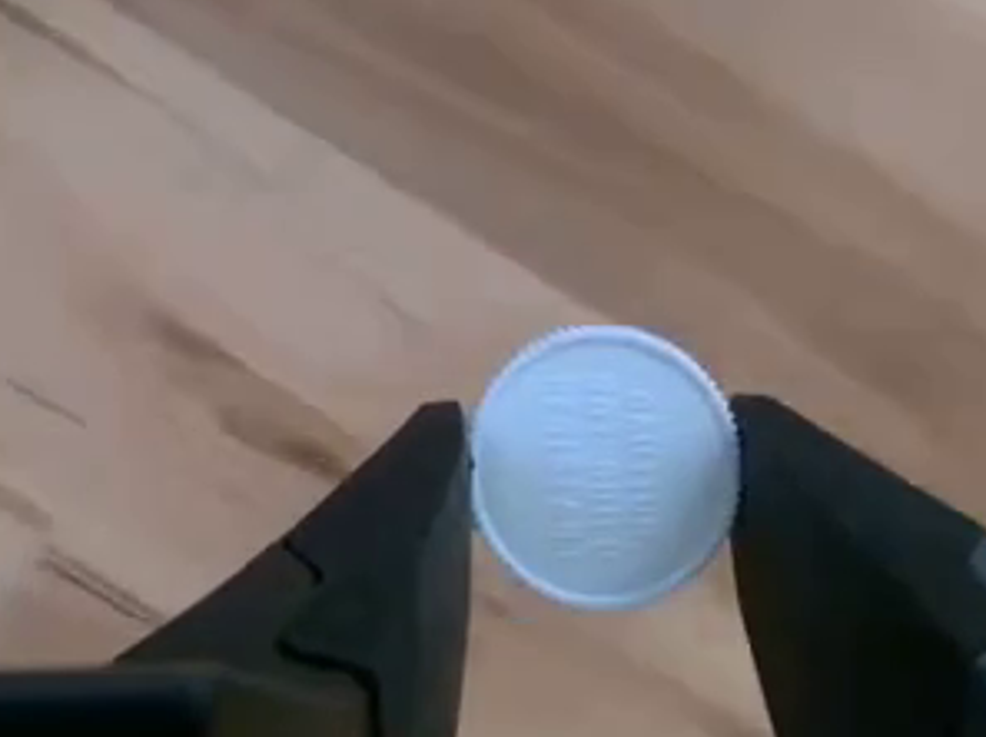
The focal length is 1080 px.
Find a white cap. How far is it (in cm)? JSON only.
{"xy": [605, 476], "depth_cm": 10.0}
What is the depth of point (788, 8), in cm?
20.7
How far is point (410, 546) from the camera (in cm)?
7.4
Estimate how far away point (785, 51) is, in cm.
20.7
